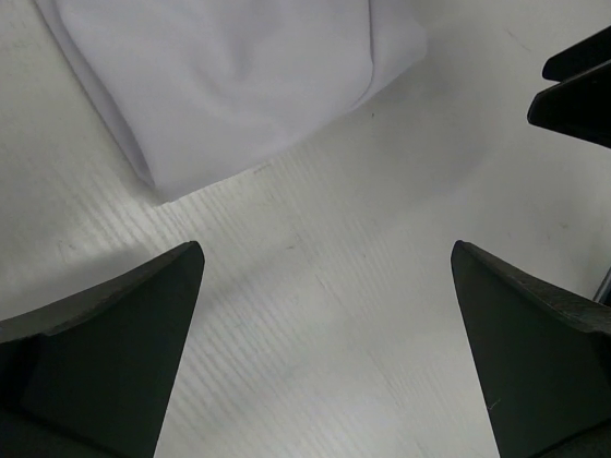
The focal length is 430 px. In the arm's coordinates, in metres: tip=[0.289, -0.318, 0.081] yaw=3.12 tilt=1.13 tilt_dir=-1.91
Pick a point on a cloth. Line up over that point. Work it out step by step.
Cloth: at (214, 48)
Where the gripper would land: (237, 260)
Gap right in the image ~ -0.018 m
Gap up in the image ~ 0.099 m
Image right, in the arm's axes = (cos(yaw), sin(yaw)) = (cos(3.12), sin(3.12)) = (-1.000, 0.022)
Image up, in the arm's axes = (-sin(yaw), cos(yaw)) = (-0.022, -1.000)
Move = gap right * image right + gap up * image up = -0.018 * (-1.000, 0.022) + 0.099 * (-0.022, -1.000) = (0.016, -0.099) m
New position = tip + move = (0.289, -0.318) + (0.016, -0.099) = (0.305, -0.417) m
Distance to move = sqrt(0.016**2 + (-0.099)**2) = 0.100 m
Already lined up (within 0.02 m)? 0.100 >= 0.02, so no
